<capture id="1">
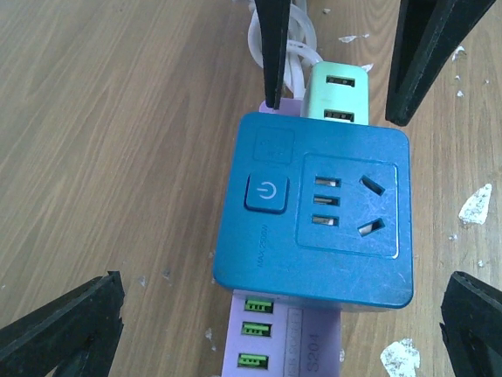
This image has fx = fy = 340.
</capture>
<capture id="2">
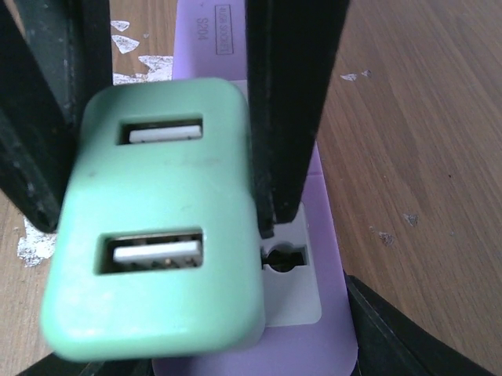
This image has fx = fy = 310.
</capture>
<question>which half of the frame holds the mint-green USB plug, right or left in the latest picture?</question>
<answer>left</answer>
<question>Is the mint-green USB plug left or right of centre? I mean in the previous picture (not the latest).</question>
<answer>right</answer>
